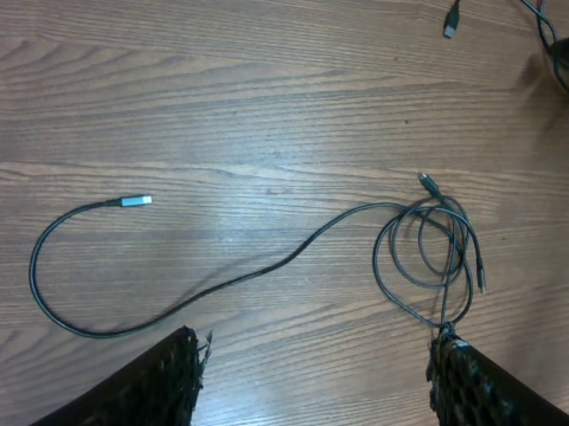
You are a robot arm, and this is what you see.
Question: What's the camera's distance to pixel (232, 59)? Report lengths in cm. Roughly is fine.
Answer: 44 cm.

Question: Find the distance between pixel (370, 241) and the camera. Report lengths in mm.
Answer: 468 mm.

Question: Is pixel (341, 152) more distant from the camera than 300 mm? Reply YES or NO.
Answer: YES.

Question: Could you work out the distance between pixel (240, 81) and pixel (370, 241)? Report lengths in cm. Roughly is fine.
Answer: 24 cm.

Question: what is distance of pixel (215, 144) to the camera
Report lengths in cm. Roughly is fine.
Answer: 44 cm.

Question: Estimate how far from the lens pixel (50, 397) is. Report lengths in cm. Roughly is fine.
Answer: 40 cm.

